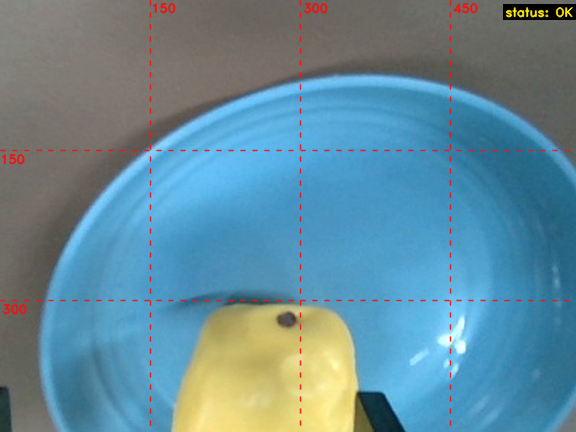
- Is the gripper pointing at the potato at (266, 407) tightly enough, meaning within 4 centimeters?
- yes
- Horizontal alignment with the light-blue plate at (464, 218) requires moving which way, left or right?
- right
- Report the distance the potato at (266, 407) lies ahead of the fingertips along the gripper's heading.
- 1.0 centimeters
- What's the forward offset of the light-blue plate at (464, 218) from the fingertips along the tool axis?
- 5.0 centimeters
